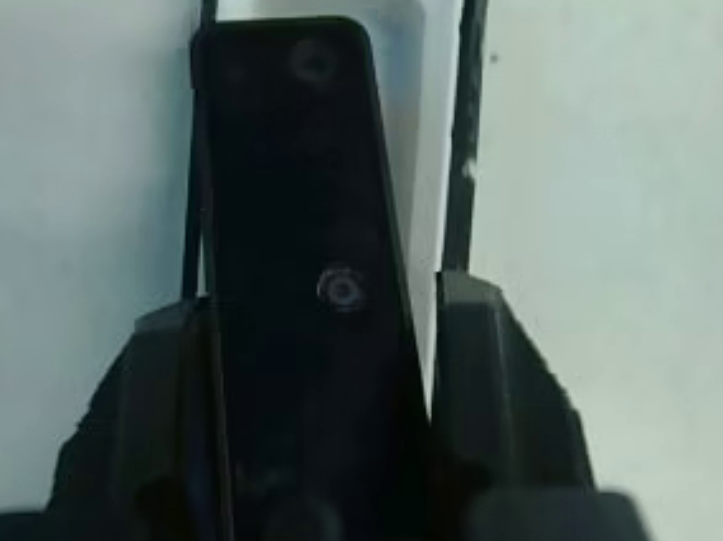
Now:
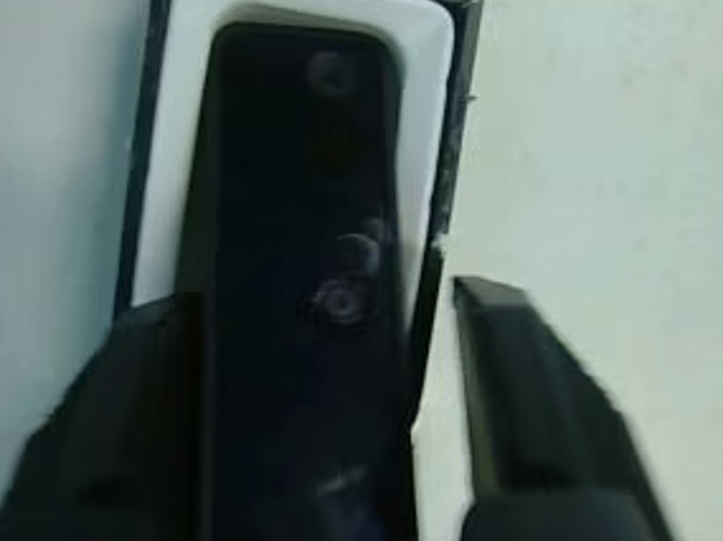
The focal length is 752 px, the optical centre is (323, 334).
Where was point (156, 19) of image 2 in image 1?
[206, 5]
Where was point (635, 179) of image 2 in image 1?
[662, 122]
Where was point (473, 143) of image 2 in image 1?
[502, 100]
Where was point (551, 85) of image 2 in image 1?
[572, 42]
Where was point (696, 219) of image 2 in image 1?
out of view
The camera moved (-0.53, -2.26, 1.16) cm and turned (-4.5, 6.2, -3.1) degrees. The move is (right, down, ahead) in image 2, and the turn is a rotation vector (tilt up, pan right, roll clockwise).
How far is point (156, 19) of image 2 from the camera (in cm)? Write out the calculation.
Same point in image 1: (206, 5)
Lens distortion: small
Corrected for the turn = (206, 5) rotated by (4.5, -6.2, 3.1) degrees = (135, -85)
Parallax in y = -85 − 19 = -104 px
Pixels from centre = -85 − 334 = -419 px
Depth = (focal length × move down − pixels from centre × move ahead) / parallax = (752 × (-2.26) − (-419) × 1.16) / (-104) = (-1699.52 − (-486.04)) / (-104) = -1213.48 / (-104) = 11.7 cm
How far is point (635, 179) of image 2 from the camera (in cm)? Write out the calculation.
Same point in image 1: (662, 122)
Lens distortion: small
Corrected for the turn = (662, 122) rotated by (4.5, -6.2, 3.1) degrees = (587, 84)
Parallax in y = 84 − 179 = -95 px
Pixels from centre = 84 − 334 = -250 px
Depth = (focal length × move down − pixels from centre × move ahead) / parallax = (752 × (-2.26) − (-250) × 1.16) / (-95) = (-1699.52 − (-290)) / (-95) = -1409.52 / (-95) = 14.8 cm
